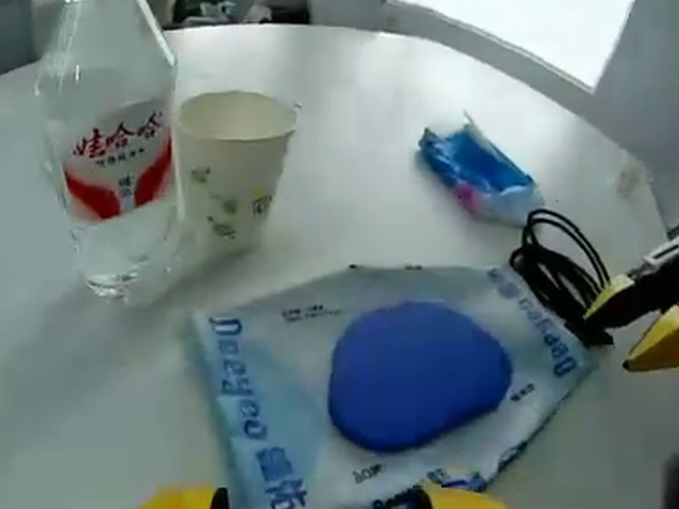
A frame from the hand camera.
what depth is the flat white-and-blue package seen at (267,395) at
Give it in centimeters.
15.8 centimeters
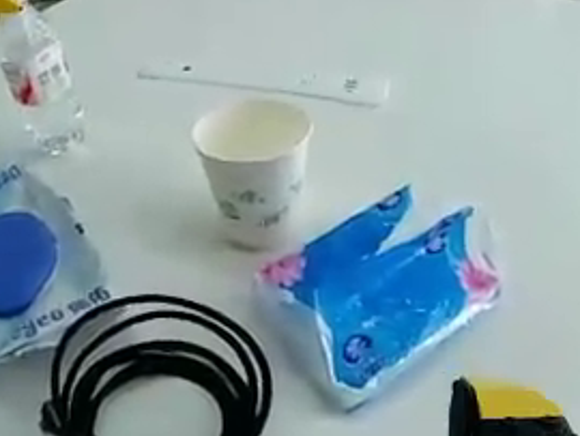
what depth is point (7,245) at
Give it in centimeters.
30.8 centimeters
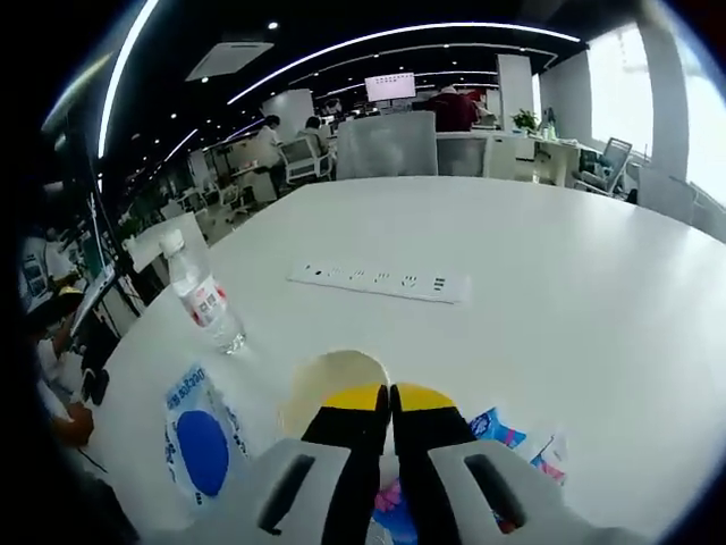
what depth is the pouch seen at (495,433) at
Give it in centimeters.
14.3 centimeters
